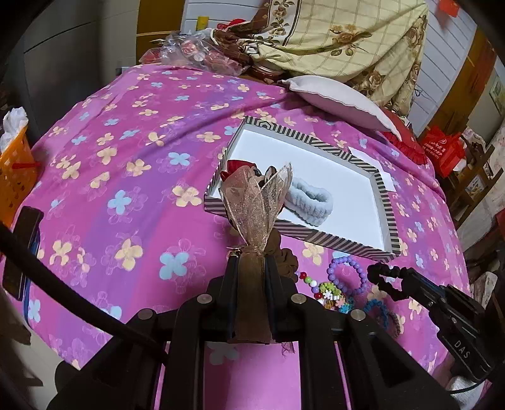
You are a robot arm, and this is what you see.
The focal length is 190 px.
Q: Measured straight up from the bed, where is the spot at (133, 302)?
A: About 0 mm
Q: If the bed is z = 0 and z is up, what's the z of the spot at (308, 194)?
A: About 41 mm
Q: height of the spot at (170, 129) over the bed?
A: About 17 mm
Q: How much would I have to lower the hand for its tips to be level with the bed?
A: About 105 mm
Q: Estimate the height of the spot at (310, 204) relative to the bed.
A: About 45 mm
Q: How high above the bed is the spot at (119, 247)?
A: About 0 mm
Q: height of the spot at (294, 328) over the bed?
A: About 155 mm
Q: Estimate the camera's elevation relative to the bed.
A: About 230 mm
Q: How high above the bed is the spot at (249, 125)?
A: About 16 mm
